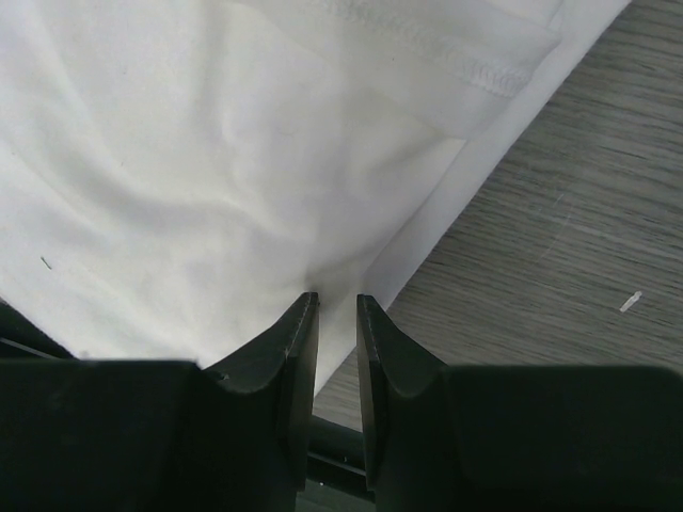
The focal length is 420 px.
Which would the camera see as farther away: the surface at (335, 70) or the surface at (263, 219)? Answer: I think the surface at (263, 219).
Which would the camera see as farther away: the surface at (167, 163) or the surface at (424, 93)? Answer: I think the surface at (167, 163).
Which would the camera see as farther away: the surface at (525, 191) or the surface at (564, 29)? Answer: I think the surface at (525, 191).
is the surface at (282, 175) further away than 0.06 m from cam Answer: Yes
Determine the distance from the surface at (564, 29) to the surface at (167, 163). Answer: Around 0.13 m, point to point.
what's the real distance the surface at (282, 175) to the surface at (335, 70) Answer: 0.04 m or so.
